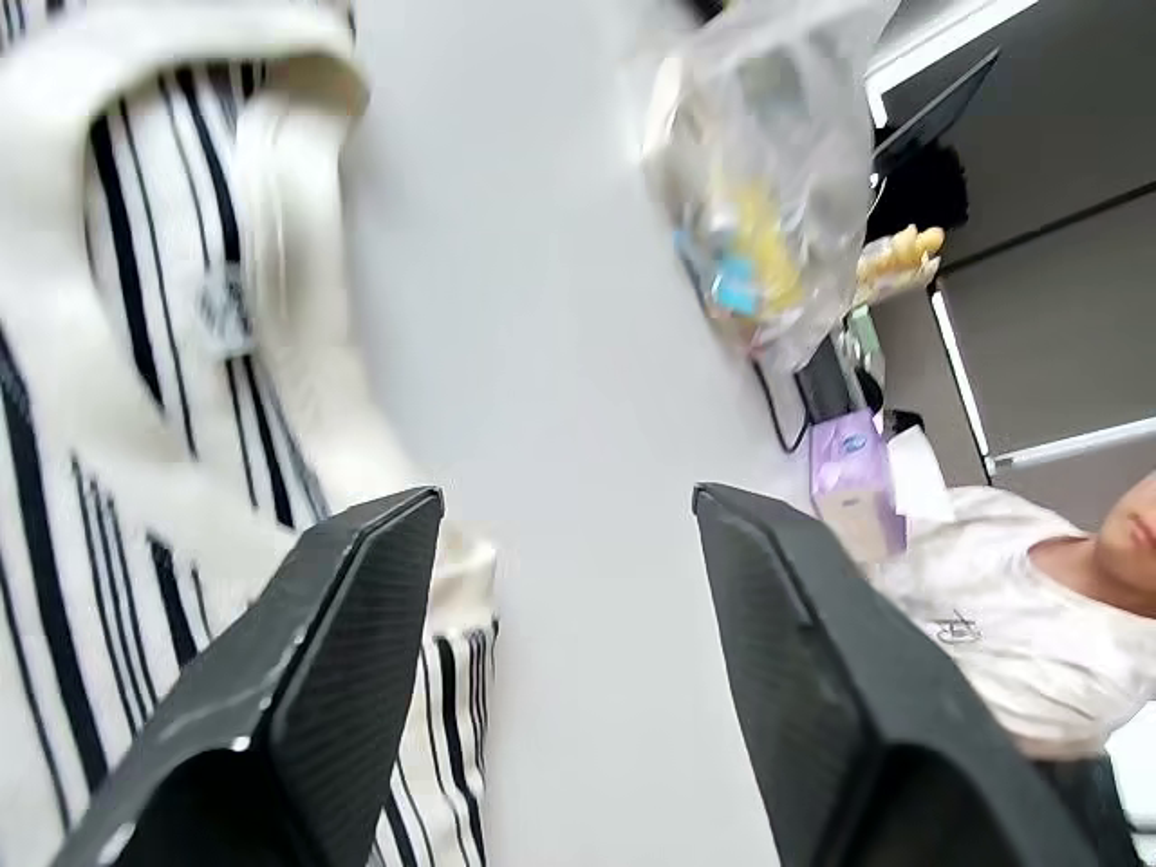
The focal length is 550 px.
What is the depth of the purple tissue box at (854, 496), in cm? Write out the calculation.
True size: about 14.9 cm
Opposite edges: (835, 419), (871, 561)
Apparent size = sqrt((871 - 835)^2 + (561 - 419)^2) = 146 px
Distance from the camera = focal length * true size / apparent size = 550 * 14.9 / 146 = 56.1 cm
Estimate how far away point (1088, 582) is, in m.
0.787
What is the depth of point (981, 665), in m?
0.791
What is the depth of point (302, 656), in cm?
5.7
